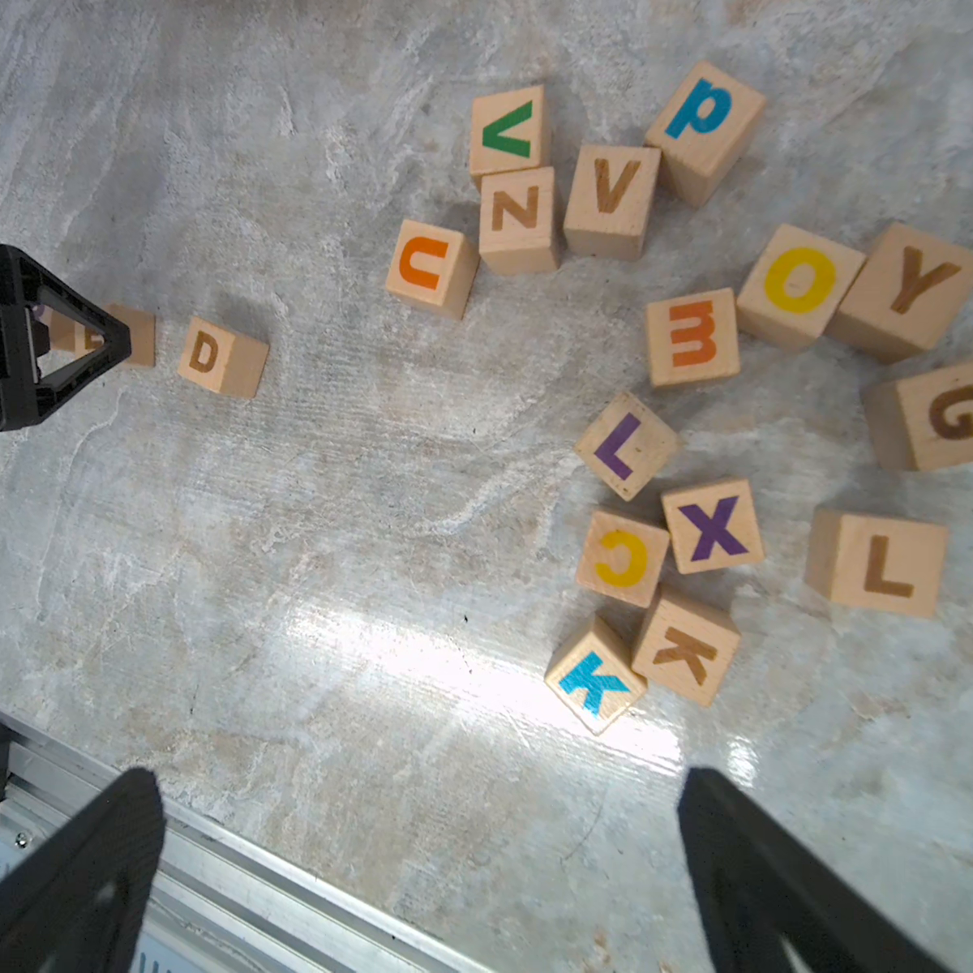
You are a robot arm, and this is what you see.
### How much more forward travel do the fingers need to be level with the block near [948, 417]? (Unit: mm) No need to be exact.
107 mm.

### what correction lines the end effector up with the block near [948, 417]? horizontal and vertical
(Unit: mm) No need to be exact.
Right 168 mm and up 27 mm.

